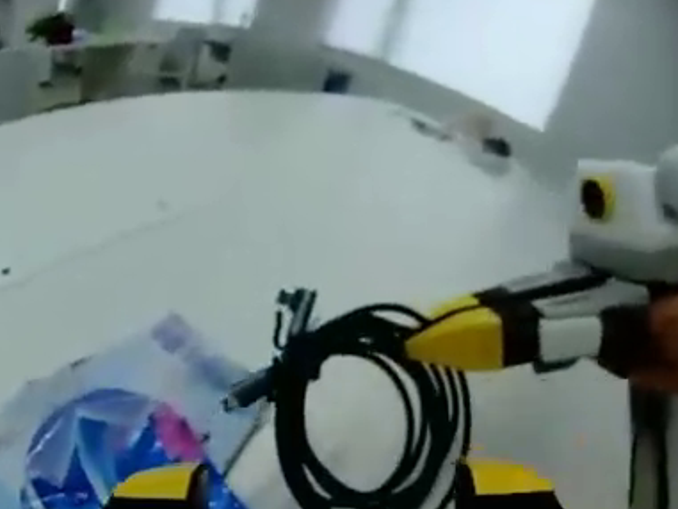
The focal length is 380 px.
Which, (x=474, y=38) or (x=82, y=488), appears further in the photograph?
(x=474, y=38)

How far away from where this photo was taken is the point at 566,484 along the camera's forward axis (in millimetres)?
244

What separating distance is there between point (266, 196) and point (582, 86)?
2.140 metres

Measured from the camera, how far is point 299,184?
0.578m

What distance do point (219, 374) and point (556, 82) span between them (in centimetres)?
234.1

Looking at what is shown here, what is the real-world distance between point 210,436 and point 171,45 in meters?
3.087

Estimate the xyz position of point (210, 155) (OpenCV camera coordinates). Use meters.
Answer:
(-0.207, -0.167, 0.585)

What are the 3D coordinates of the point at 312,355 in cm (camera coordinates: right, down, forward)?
(-1.2, 4.5, 16.5)

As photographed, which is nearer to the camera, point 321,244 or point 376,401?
point 376,401

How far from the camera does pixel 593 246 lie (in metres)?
0.186

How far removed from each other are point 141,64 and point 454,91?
226.9cm

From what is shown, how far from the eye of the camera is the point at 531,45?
178.8 centimetres

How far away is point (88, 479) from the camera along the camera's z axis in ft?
0.412

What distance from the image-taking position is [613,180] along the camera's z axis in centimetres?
16.4

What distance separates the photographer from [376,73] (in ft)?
7.719

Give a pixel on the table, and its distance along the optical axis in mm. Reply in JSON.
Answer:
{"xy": [72, 241], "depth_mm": 320}

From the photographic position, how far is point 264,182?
0.545m

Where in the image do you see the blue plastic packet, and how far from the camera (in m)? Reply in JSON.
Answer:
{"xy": [98, 481], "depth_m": 0.124}

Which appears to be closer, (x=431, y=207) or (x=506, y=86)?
(x=431, y=207)
